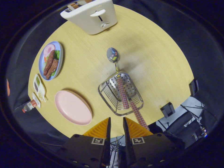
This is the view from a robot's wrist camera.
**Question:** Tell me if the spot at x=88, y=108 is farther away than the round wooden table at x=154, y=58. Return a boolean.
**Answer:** true

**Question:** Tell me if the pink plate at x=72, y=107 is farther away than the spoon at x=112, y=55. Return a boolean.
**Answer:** true

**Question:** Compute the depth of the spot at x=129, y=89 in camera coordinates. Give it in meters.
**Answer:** 0.247 meters

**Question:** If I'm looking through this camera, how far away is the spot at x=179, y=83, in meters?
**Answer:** 0.218 meters

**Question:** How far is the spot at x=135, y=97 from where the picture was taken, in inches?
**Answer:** 10.0 inches

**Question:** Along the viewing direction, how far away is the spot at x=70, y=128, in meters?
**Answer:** 0.352 meters

